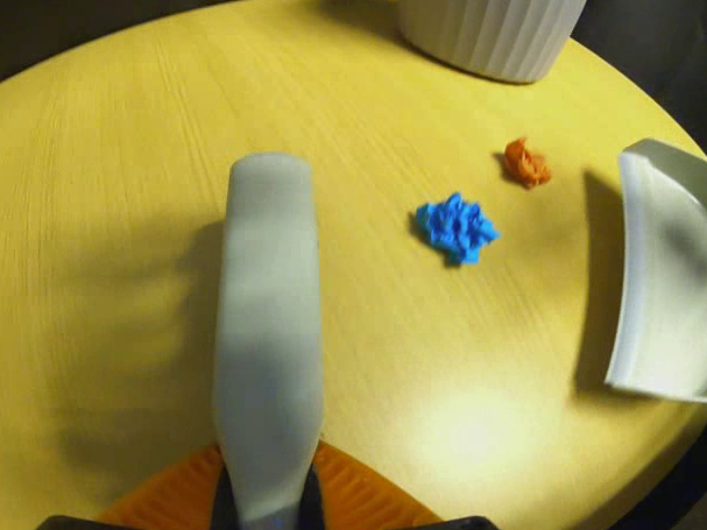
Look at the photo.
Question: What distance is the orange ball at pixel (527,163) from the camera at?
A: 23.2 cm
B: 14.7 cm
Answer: A

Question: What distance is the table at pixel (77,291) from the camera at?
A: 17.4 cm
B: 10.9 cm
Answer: A

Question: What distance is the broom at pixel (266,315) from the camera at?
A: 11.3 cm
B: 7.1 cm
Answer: A

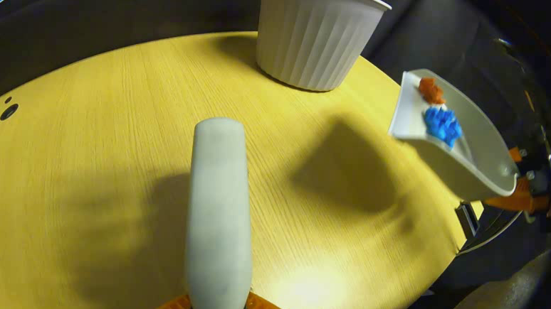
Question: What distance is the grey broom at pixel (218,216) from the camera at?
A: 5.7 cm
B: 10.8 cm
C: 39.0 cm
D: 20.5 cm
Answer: B

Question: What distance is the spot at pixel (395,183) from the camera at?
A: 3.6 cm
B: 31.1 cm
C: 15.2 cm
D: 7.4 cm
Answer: B

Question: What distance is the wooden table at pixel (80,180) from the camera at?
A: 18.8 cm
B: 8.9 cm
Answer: A

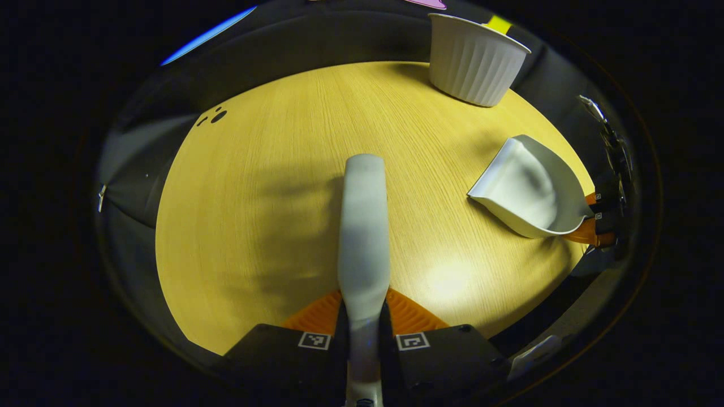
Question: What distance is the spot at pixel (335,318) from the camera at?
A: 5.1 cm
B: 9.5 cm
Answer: B

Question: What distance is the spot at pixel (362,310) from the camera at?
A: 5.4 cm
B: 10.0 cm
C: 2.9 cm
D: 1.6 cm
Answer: B

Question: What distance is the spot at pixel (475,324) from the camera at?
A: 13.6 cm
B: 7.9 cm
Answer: A

